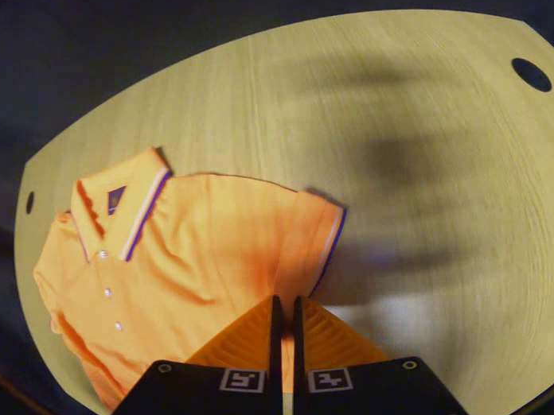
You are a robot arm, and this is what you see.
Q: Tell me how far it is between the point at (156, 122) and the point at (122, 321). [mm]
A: 249 millimeters
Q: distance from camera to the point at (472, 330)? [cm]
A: 11.6 centimeters
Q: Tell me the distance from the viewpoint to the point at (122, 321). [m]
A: 0.202 meters
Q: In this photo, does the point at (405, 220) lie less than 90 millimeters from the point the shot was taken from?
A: no
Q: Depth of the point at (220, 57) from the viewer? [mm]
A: 249 millimeters
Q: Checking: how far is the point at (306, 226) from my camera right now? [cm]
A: 16.8 centimeters
